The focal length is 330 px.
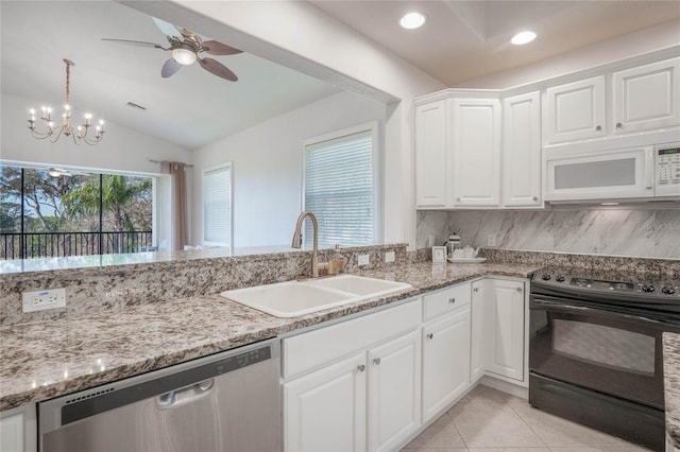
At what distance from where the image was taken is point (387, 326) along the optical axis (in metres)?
1.62

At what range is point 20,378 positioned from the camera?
79cm

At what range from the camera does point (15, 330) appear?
3.68 feet

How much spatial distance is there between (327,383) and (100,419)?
2.56 ft

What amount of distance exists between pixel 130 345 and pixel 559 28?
120 inches

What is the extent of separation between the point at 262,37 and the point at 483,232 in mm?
2492

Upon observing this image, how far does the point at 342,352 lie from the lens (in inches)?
55.7

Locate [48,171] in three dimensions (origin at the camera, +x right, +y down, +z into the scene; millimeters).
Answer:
(-5117, -960, 5770)

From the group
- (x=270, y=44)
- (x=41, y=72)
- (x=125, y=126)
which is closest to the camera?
(x=270, y=44)

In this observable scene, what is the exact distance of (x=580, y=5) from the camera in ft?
6.75

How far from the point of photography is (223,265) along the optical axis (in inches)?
66.1

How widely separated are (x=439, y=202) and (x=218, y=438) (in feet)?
7.42

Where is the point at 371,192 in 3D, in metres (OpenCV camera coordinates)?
(0.33, -0.35, 3.47)

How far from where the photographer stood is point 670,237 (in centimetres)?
225

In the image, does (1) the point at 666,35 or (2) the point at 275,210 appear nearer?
(1) the point at 666,35

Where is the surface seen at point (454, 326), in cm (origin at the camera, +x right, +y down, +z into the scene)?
(73, 64, 211)

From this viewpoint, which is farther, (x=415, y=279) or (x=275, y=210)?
(x=275, y=210)

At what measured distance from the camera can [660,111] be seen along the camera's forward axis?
2.00 metres

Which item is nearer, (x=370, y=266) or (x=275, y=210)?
(x=370, y=266)

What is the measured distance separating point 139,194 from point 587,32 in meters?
7.53

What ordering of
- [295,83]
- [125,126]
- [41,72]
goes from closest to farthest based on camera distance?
[295,83]
[41,72]
[125,126]

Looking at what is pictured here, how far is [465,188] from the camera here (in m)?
2.71

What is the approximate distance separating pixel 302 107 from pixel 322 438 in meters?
3.76
